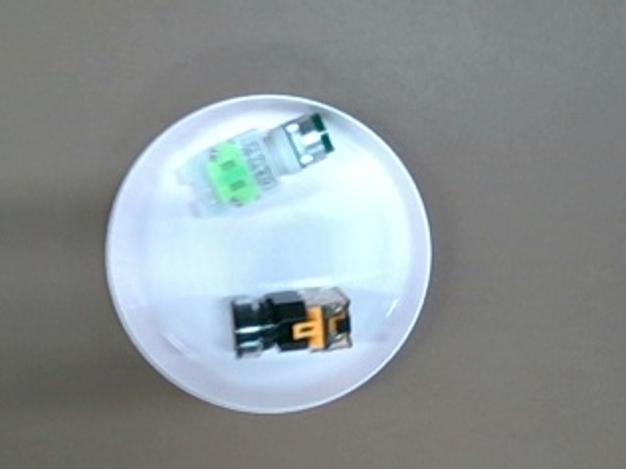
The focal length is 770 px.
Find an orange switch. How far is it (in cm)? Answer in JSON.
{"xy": [290, 323], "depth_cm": 42.6}
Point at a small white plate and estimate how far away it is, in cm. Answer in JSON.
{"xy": [159, 262], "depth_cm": 45.1}
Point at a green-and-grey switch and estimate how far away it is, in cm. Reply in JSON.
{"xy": [254, 167], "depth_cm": 41.1}
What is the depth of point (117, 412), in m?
0.48
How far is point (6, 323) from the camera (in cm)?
46.0
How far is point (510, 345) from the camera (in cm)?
47.2
